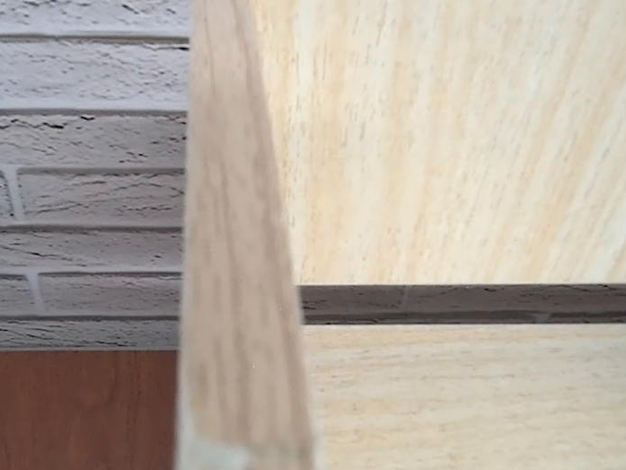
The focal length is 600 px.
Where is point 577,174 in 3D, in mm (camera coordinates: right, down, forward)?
(69, -15, 173)

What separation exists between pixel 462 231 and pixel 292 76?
0.068m

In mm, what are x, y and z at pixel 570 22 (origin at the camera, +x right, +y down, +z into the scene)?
(57, -45, 147)

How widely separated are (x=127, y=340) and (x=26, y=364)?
8.8cm

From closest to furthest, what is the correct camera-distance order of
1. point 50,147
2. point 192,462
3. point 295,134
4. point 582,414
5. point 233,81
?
point 192,462, point 233,81, point 295,134, point 582,414, point 50,147

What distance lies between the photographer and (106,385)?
1.519ft

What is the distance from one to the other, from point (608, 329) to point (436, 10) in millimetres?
136

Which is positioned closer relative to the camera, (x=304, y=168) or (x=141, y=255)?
(x=304, y=168)

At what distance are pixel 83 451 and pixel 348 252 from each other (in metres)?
0.339

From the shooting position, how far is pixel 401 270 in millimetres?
183

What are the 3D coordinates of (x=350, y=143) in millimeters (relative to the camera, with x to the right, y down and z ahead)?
(8, -21, 155)

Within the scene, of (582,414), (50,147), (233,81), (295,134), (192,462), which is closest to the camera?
(192,462)

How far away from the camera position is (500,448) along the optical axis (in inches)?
7.41

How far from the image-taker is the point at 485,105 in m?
0.157

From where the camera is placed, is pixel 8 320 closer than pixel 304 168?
No

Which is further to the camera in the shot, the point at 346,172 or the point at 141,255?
the point at 141,255

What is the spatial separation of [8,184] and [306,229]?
33.7cm

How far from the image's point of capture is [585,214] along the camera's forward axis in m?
0.182

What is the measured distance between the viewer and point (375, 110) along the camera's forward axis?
15.2cm

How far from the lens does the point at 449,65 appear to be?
0.487ft

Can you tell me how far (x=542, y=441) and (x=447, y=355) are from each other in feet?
0.121

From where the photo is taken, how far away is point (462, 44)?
0.479 ft

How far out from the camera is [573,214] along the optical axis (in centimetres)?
18.1
